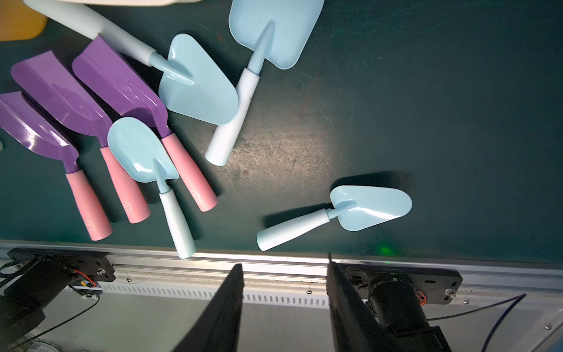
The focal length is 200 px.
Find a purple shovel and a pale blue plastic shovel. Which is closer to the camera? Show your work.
Purple shovel: at (57, 94), depth ≈ 21.5 cm
Pale blue plastic shovel: at (366, 206), depth ≈ 24.9 cm
Comparison: 21.5 < 24.9
Closer to the camera: purple shovel
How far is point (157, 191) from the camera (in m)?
0.29
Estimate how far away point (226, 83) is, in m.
0.19
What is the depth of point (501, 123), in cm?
20.5
